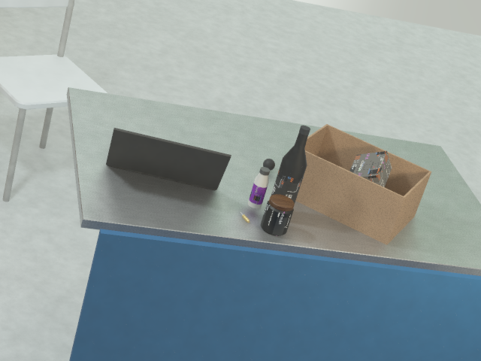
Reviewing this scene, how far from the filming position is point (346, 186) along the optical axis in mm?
3459

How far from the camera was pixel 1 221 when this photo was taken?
14.859 ft

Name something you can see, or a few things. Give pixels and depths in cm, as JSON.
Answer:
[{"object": "laptop", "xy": [167, 159], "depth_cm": 335.6}, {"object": "bottle", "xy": [259, 188], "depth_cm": 341.4}]

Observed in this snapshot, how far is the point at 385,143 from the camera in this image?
4139 millimetres

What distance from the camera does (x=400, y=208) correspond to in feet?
11.171

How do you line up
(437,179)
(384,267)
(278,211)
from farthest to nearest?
1. (437,179)
2. (278,211)
3. (384,267)

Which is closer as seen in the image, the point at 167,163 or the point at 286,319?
the point at 286,319

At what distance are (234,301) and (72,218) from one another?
1.890 m

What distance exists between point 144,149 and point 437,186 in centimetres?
114.4

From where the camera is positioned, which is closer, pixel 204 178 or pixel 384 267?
pixel 384 267

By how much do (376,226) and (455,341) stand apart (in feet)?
1.562

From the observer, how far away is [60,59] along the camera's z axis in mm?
4922

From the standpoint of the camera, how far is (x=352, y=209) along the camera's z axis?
3474 millimetres

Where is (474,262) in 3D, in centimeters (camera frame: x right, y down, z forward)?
(72.6, 25.3, 350.8)

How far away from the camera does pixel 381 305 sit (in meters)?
3.026

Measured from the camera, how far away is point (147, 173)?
3.448m

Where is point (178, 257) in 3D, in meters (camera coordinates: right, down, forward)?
(-0.155, 0.193, 2.832)

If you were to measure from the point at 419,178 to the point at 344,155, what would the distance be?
26.3 cm
